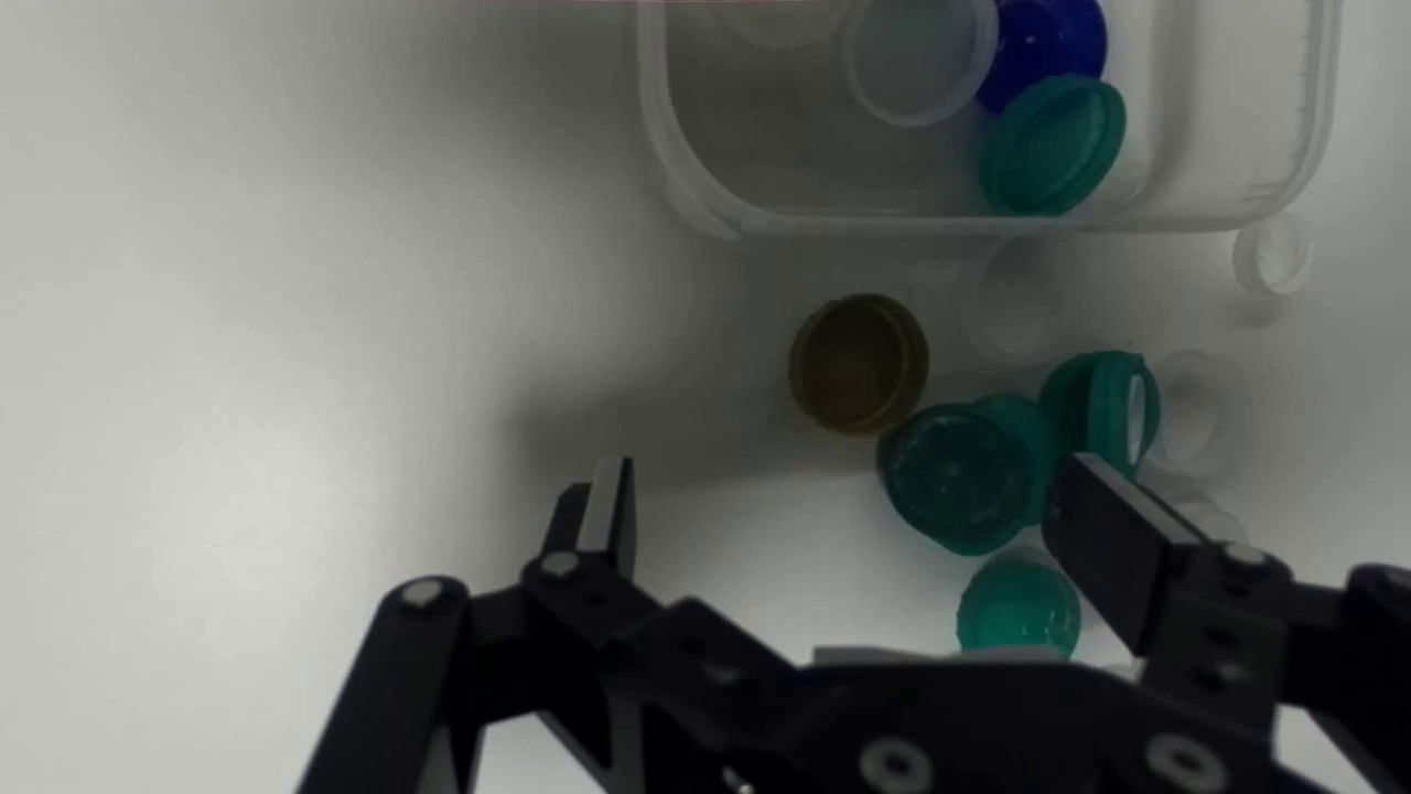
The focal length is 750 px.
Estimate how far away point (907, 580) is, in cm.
23.3
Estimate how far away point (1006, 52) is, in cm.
21.5
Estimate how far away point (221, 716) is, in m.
0.182
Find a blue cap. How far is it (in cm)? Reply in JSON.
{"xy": [1031, 53], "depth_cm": 21.5}
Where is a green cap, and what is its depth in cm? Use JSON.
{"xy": [1061, 128], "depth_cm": 21.2}
